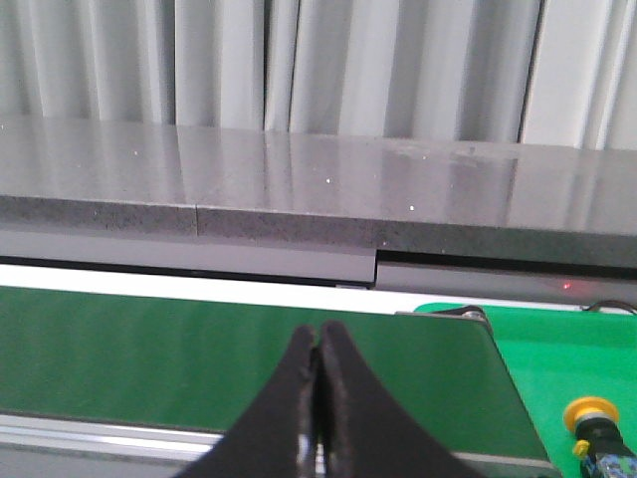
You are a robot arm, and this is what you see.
The camera is separated from the dark green belt located at (200, 353) by 35.2 cm.
The camera is separated from the spot at pixel (502, 246) by 57.2 cm.
The camera is separated from the button located at (581, 448) by 34.5 cm.
The camera is separated from the spot at pixel (238, 211) by 58.7 cm.
The camera is separated from the spot at pixel (441, 463) by 6.1 cm.
The camera is separated from the spot at pixel (318, 358) by 9.4 cm.
